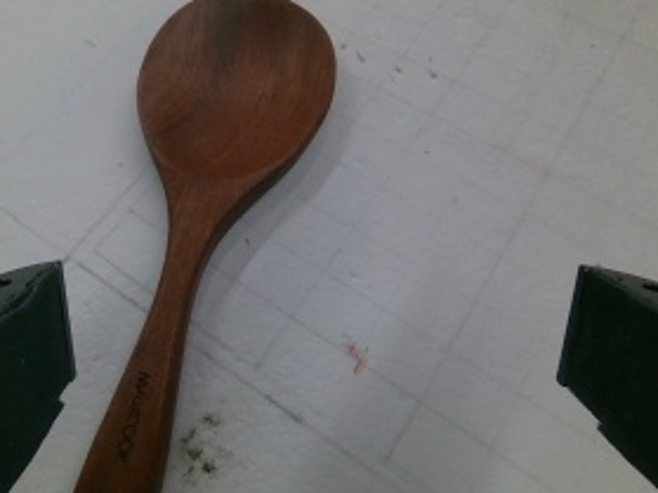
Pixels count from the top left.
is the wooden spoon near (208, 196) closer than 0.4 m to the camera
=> Yes
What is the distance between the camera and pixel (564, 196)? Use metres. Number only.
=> 0.196
